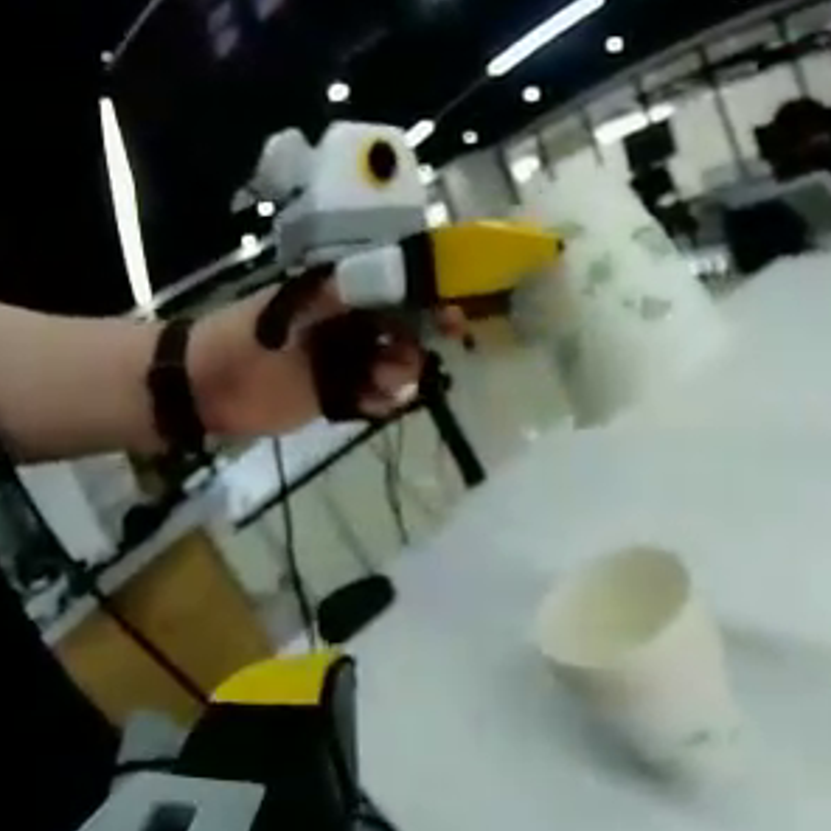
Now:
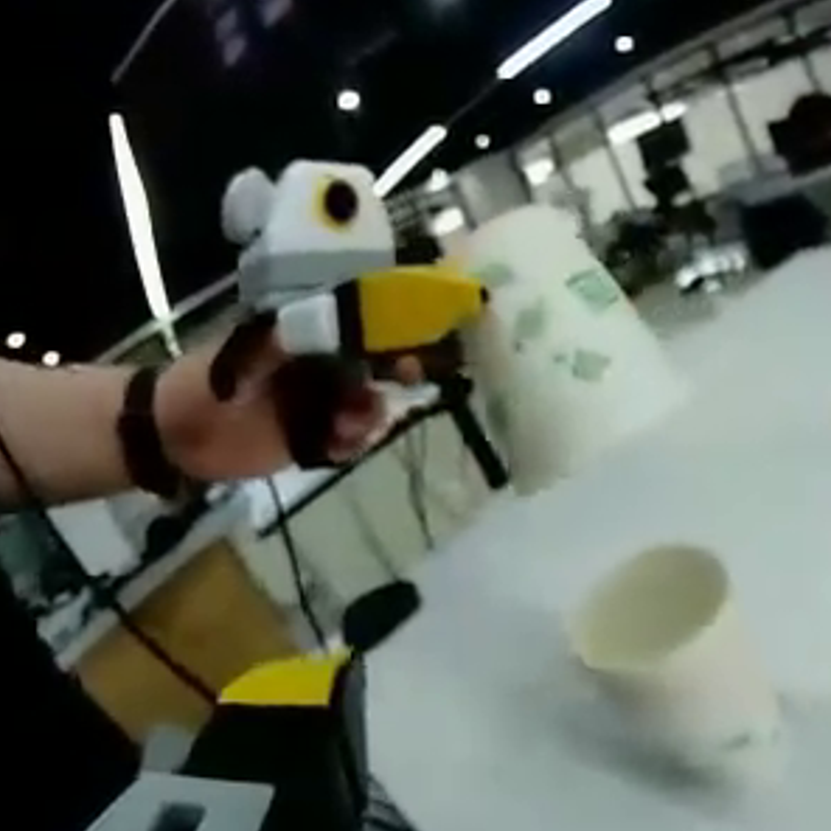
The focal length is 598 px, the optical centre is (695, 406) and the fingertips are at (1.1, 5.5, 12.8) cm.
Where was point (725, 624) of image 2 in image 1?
[686, 624]
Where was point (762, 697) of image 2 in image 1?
[722, 695]
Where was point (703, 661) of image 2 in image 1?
[662, 659]
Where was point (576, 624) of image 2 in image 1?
[544, 618]
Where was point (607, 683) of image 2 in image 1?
[569, 678]
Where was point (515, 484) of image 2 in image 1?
[496, 477]
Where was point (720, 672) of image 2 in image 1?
[679, 671]
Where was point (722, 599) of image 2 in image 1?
[684, 600]
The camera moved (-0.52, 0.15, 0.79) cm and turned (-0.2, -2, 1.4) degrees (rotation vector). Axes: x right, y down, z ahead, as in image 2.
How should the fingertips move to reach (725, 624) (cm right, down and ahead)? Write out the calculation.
Match in image 1: (686, 624)
Lens distortion: too large to triangulate
Depth by eye ≈ 21.2 cm
Right of the camera ≈ 1.1 cm
Down from the camera ≈ 8.1 cm
Offset = (right, down, depth) − fingertips = (1.1, 8.1, 21.2) − (1.1, 5.5, 12.8) = (0.0, 2.6, 8.4) cm
If I closed now, would that point be between the fingertips? no
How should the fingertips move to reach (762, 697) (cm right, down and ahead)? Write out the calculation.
Match in image 1: (722, 695)
Lens distortion: too large to triangulate
Depth by eye ≈ 23.7 cm
Right of the camera ≈ 2.9 cm
Down from the camera ≈ 12.7 cm
Offset = (right, down, depth) − fingertips = (2.9, 12.7, 23.7) − (1.1, 5.5, 12.8) = (1.8, 7.2, 10.9) cm
If I closed now, would that point be between the fingertips? no
